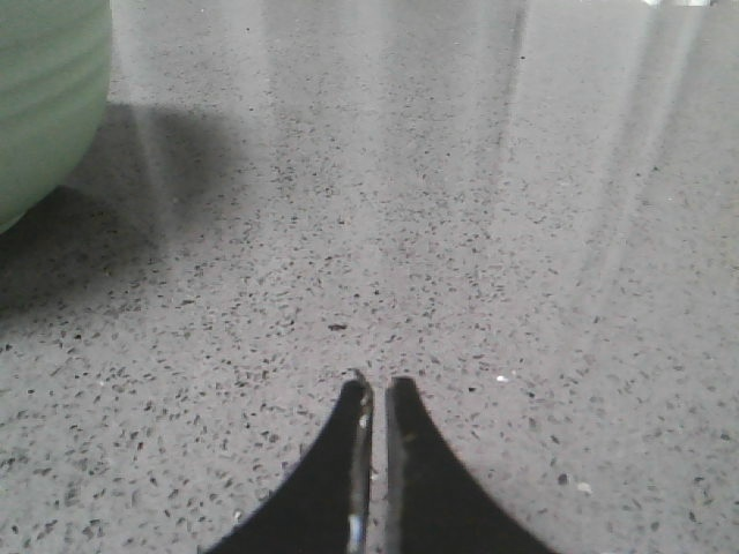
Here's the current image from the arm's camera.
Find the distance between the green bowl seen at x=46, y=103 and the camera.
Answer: 0.182 metres.
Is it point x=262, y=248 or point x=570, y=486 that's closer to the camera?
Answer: Point x=570, y=486.
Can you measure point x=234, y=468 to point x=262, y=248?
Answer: 0.099 metres.
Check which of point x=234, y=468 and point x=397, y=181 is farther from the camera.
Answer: Point x=397, y=181.
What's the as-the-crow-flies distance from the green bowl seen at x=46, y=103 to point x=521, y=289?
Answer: 0.172 metres.
